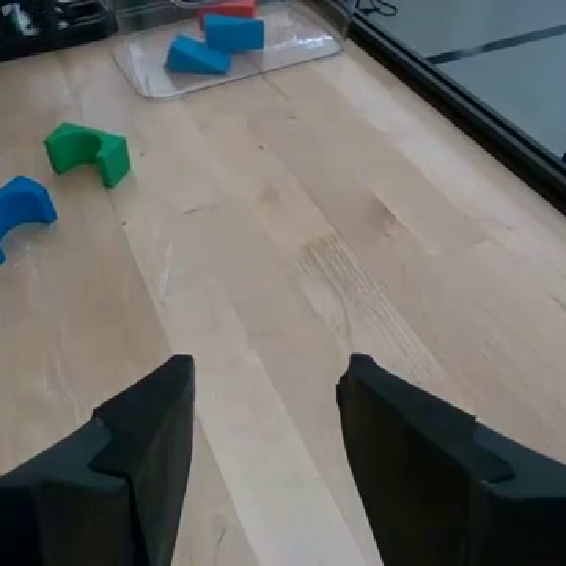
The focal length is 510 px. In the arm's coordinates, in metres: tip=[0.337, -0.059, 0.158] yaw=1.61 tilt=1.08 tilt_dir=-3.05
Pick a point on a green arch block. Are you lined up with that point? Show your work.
Green arch block: at (88, 153)
Where the gripper would land if lowered straight down: (281, 563)
Error right in the image ≈ -0.136 m
Error up in the image ≈ 0.298 m
Image right, in the arm's axes = (cos(yaw), sin(yaw)) = (cos(1.61), sin(1.61)) = (-0.039, 0.999)
Image up, in the arm's axes = (-sin(yaw), cos(yaw)) = (-0.999, -0.039)
Move = error right × image right + error up × image up = -0.136 × (-0.039, 0.999) + 0.298 × (-0.999, -0.039) = (-0.292, -0.147) m
New position = tip + move = (0.337, -0.059) + (-0.292, -0.147) = (0.045, -0.206) m
Distance to move = √((-0.292)² + (-0.147)²) = 0.327 m
Lined up (within 0.02 m)? 0.327 ≥ 0.02, so no
